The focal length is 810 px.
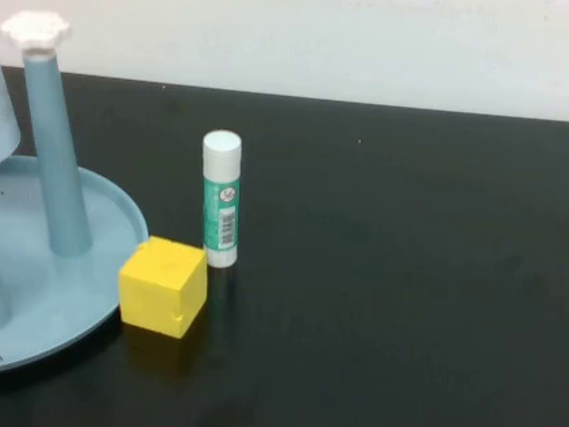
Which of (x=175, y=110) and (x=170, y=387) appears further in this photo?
(x=175, y=110)

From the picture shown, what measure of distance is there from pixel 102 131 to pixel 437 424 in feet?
0.911

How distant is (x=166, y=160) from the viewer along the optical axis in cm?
49.1

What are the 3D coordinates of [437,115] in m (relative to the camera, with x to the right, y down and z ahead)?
(0.103, -0.066, 0.553)

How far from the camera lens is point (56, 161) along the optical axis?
38.2cm

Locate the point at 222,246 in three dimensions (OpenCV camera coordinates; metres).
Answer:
(-0.032, 0.017, 0.415)

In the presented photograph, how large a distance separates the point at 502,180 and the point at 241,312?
0.199 meters

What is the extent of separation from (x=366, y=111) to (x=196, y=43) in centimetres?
12.2

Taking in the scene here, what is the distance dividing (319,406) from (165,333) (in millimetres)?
81

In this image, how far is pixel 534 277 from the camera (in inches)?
17.02

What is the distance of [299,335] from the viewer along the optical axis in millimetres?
386

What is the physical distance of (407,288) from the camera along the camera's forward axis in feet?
1.374

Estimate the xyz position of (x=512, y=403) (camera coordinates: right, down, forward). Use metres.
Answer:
(0.103, 0.086, 0.363)

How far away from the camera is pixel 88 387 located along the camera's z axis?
0.354 metres

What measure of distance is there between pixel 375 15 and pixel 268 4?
0.225 ft

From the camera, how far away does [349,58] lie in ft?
1.812

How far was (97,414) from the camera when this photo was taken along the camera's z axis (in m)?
0.342

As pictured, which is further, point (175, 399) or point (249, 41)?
point (249, 41)

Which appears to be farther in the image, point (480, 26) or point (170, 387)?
point (480, 26)

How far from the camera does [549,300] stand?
0.419 meters

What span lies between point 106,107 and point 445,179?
219 mm
